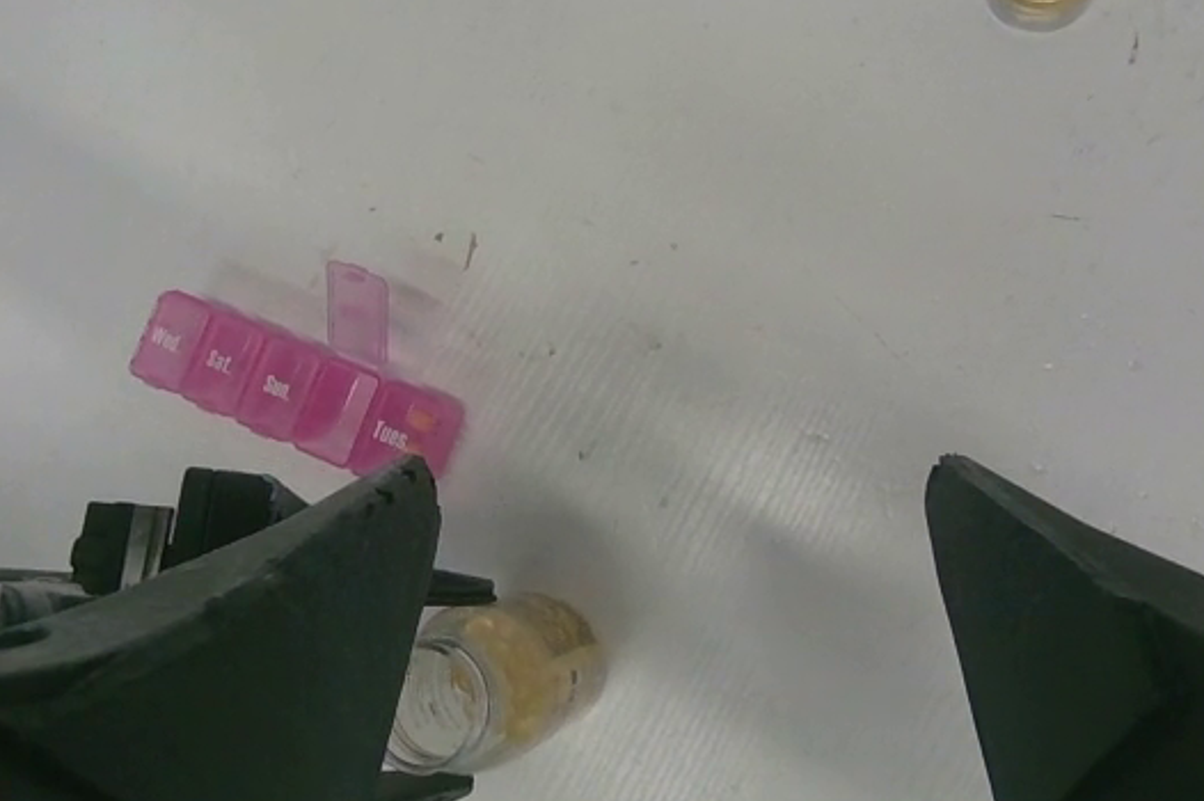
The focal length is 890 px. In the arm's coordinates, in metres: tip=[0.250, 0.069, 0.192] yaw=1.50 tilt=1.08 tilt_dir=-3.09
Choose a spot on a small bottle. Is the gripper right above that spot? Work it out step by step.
Small bottle: pixel (509, 669)
Where the gripper would land: (798, 505)
Offset right in the picture ≈ -0.076 m
Offset up in the picture ≈ -0.049 m
Picture right, in the arm's axes = (cos(yaw), sin(yaw)) = (cos(1.50), sin(1.50)) = (0.071, 0.997)
Picture up, in the arm's axes = (-sin(yaw), cos(yaw)) = (-0.997, 0.071)
Move = offset right × picture right + offset up × picture up = -0.076 × (0.071, 0.997) + (-0.049) × (-0.997, 0.071) = (0.043, -0.079) m
Target = tip + move = (0.250, 0.069) + (0.043, -0.079) = (0.293, -0.010) m
Distance to move = √(0.043² + (-0.079)²) = 0.090 m
Lined up (within 0.02 m)? 0.090 ≥ 0.02, so no
